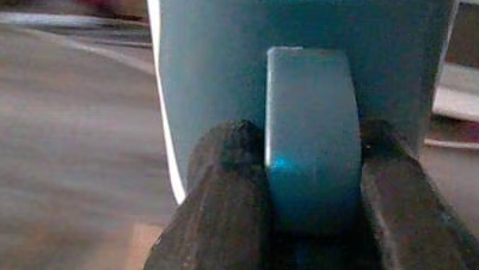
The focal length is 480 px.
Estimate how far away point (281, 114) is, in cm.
7.6
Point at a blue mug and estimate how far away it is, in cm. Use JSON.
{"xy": [302, 20], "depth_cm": 8.8}
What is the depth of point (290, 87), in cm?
8.1
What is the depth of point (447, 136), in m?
0.326
